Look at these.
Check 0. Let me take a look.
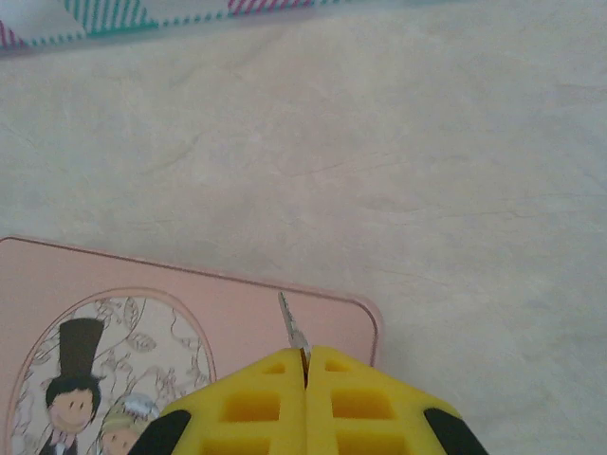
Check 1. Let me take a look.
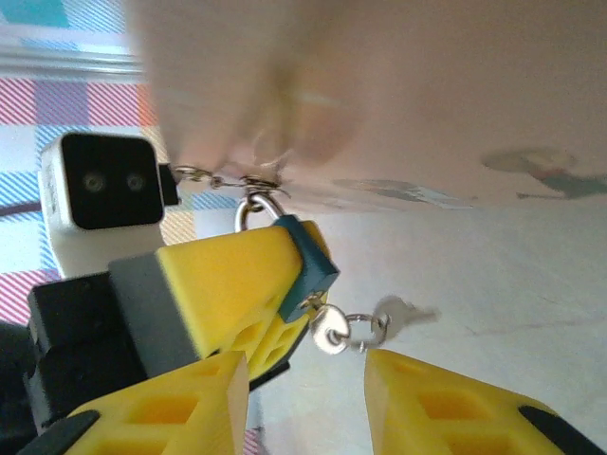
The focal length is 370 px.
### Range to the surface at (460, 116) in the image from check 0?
I'd say 11.1 in.

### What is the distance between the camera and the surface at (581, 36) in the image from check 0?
11.1 in or so.

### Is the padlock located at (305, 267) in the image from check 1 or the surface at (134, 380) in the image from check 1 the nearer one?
The padlock located at (305, 267) in the image from check 1 is closer.

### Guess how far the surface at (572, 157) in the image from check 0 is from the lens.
Somewhere near 10.1 in.

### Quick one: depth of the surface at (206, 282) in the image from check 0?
It's 7.5 in away.

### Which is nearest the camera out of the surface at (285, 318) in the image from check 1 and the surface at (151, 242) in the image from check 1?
The surface at (285, 318) in the image from check 1 is nearer the lens.

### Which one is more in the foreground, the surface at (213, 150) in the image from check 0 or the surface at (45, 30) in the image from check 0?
The surface at (213, 150) in the image from check 0 is nearer.

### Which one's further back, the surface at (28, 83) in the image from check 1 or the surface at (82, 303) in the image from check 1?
The farther one is the surface at (28, 83) in the image from check 1.

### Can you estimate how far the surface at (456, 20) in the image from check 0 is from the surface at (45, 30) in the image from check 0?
Approximately 17.3 in.

